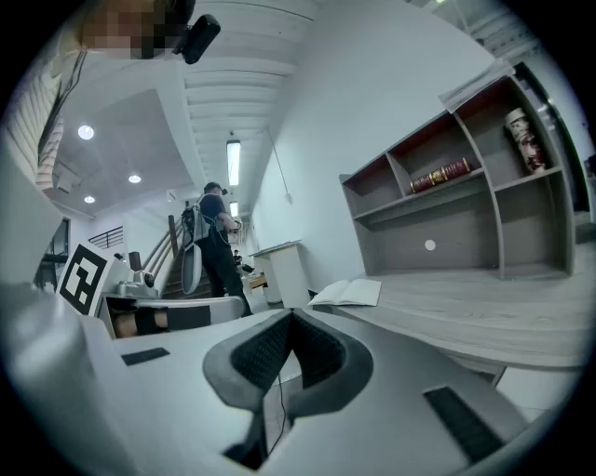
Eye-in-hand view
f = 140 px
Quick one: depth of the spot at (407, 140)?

Its depth is about 38.9 cm.

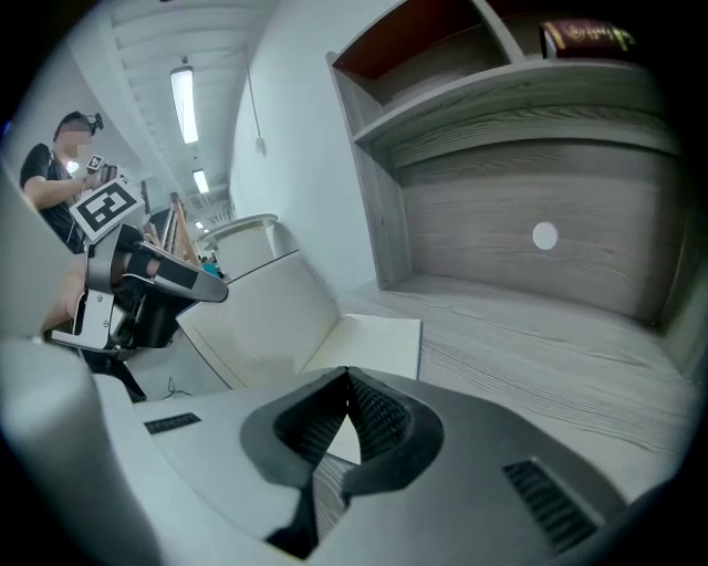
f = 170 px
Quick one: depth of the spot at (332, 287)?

Its depth is about 89.7 cm.

